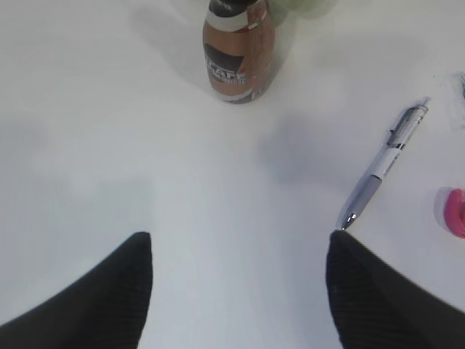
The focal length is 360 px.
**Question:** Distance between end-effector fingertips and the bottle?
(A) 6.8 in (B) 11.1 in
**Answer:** A

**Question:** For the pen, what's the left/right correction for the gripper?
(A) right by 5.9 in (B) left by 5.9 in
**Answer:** A

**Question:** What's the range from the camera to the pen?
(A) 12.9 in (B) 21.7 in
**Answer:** A

